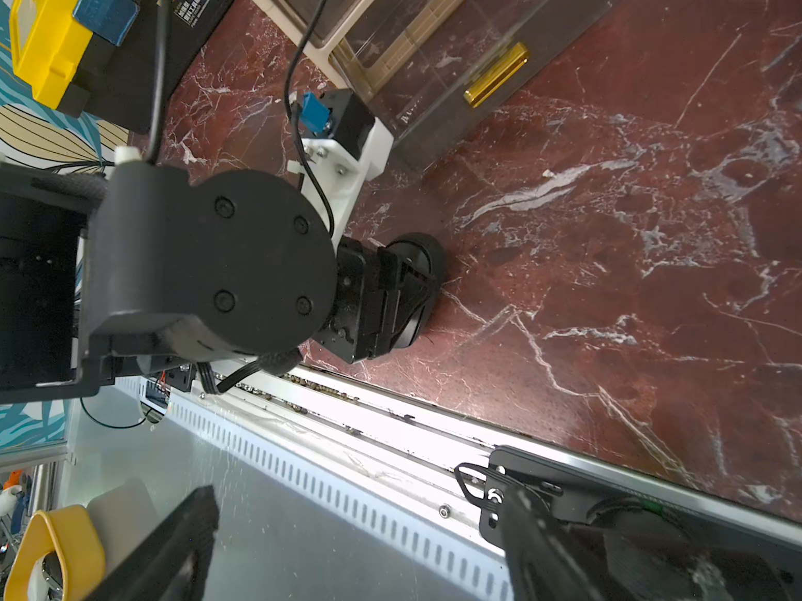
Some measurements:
what move, relative to the hand itself, reaches the gold handle at x=514, y=59
I need it in mm. Positive means right and up and forward. -> 113, 124, 237
